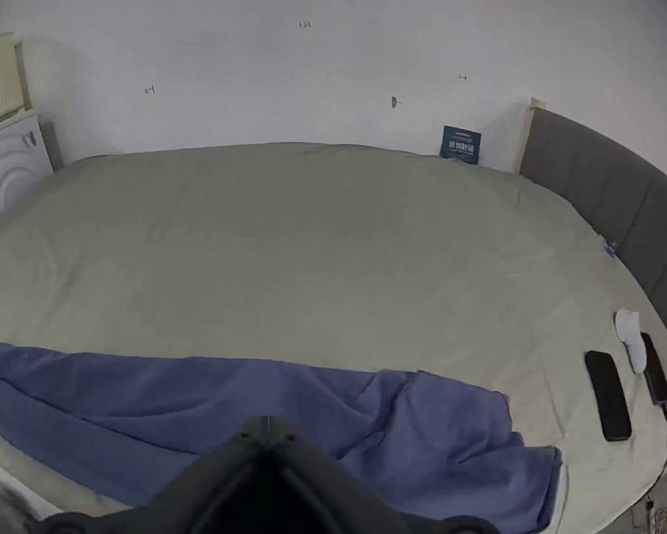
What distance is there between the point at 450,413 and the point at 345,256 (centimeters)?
28.8 cm
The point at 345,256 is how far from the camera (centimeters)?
45.3 cm
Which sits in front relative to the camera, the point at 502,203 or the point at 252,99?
the point at 502,203
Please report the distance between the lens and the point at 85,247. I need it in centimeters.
40.9 cm
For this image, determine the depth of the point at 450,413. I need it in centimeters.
21.1 cm
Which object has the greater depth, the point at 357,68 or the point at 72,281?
the point at 357,68
